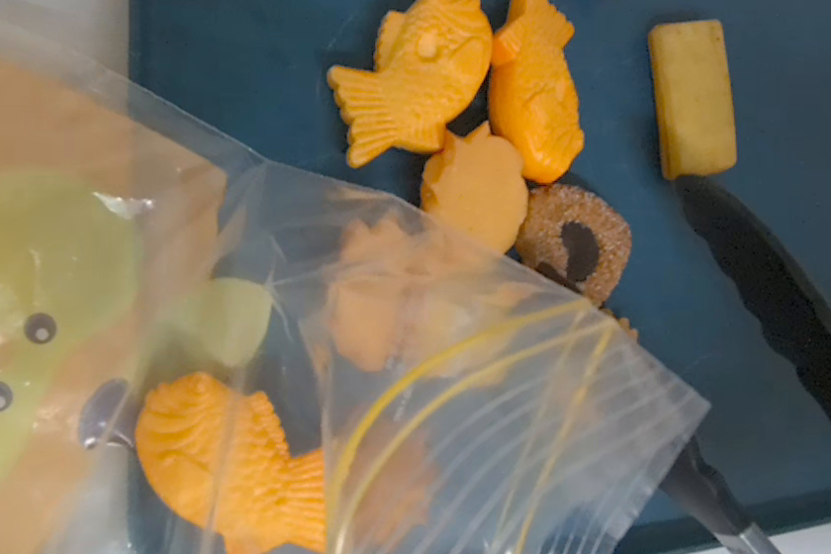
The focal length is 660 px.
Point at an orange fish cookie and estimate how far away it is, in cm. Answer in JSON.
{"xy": [408, 98], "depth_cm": 19.8}
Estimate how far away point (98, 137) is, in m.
0.171
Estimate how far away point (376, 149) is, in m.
0.201
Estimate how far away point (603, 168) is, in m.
0.249
